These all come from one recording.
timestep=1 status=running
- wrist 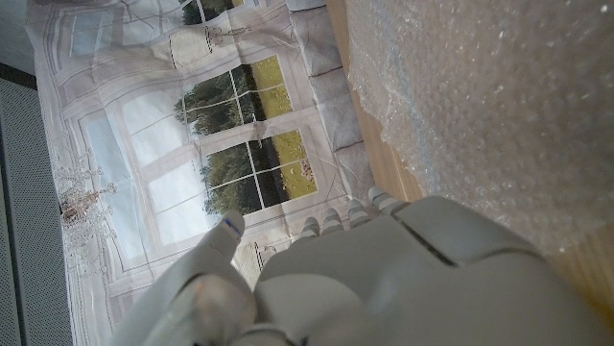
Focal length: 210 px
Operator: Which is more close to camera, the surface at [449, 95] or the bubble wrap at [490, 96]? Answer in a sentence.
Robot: The closer one is the bubble wrap at [490, 96].
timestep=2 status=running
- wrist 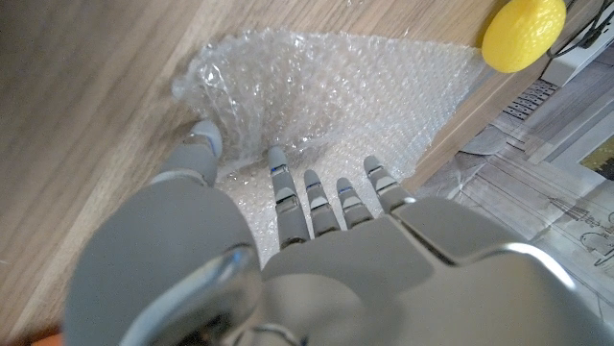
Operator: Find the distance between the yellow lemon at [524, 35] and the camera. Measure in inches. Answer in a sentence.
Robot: That's 8.5 inches.
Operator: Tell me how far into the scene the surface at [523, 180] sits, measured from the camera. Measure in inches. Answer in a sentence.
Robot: I'd say 18.2 inches.
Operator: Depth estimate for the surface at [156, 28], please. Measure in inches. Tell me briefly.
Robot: 3.9 inches, roughly.
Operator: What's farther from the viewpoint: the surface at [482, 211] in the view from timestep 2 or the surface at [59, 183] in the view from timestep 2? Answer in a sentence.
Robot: The more distant is the surface at [482, 211] in the view from timestep 2.
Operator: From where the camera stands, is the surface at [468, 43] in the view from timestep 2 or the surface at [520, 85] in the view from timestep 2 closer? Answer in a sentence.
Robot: The surface at [468, 43] in the view from timestep 2 is closer to the camera.
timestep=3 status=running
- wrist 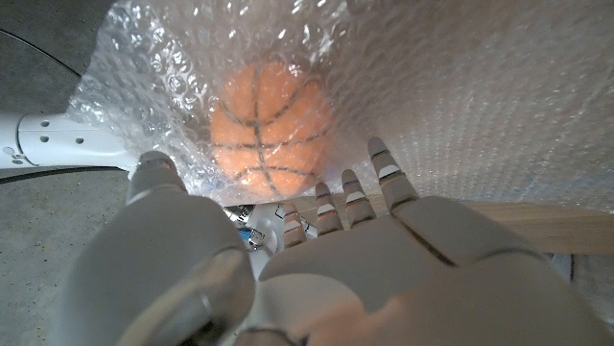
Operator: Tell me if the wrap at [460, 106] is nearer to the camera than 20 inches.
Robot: yes
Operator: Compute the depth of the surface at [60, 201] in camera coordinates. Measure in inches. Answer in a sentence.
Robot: It's about 21.7 inches away.
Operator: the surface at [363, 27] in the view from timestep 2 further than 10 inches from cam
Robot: no
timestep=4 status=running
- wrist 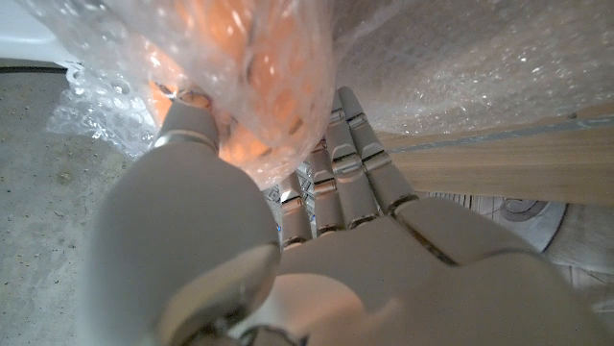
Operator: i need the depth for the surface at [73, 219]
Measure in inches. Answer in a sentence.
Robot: The depth is 21.0 inches.
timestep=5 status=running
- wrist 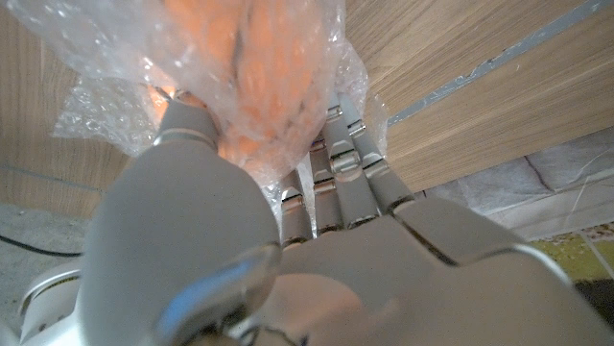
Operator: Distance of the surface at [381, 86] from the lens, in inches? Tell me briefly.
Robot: 10.6 inches or so.
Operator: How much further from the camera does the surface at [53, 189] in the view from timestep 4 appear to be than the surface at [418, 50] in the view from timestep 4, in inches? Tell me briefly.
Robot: About 13.2 inches further away.
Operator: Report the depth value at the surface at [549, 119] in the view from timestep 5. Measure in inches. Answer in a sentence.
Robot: I'd say 12.7 inches.
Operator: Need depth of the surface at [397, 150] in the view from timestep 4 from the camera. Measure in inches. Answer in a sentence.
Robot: I'd estimate 15.5 inches.
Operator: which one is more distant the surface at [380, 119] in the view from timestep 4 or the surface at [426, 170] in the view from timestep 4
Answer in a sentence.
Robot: The surface at [426, 170] in the view from timestep 4 is deeper.
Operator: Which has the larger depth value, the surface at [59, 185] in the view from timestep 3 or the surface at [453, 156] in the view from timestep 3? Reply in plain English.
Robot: The surface at [59, 185] in the view from timestep 3, I'd say.
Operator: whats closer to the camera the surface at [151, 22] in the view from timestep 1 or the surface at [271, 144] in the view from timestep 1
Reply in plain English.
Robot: Going with the surface at [271, 144] in the view from timestep 1.
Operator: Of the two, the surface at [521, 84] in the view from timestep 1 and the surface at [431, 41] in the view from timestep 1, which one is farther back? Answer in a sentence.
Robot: The farther one is the surface at [431, 41] in the view from timestep 1.
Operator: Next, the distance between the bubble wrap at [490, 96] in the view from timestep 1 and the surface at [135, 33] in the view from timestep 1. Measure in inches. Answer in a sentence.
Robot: It's about 33.1 inches.
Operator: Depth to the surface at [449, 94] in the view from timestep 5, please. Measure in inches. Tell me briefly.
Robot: 11.1 inches or so.
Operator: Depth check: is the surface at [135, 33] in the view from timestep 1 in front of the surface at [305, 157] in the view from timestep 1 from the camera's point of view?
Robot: no
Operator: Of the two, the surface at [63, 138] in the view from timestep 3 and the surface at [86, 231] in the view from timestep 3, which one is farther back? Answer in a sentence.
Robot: I think the surface at [86, 231] in the view from timestep 3.
